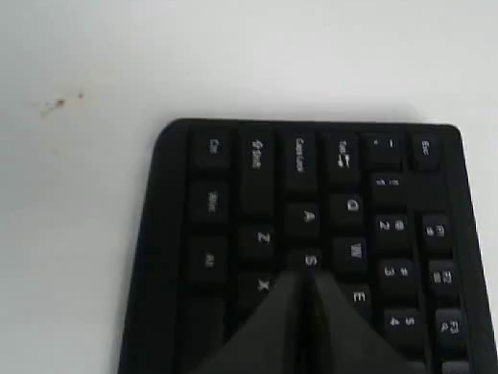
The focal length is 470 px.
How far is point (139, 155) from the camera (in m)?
0.219
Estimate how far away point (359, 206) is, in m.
0.200
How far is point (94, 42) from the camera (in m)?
0.236
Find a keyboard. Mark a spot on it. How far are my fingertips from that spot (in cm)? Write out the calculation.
Where the fingertips would meet: at (305, 330), depth ~ 12.0 cm
Keyboard: at (367, 202), depth ~ 20.4 cm
Ahead = object depth - fingertip depth = 20.4 - 12.0 = 8.4 cm
Right of the fingertips ~ 2.8 cm
Down from the fingertips ~ -3.1 cm
Straight-line distance = sqrt(ahead**2 + right**2 + down**2) = sqrt(8.4**2 + 2.8**2 + (-3.1)**2) = 9.4 cm
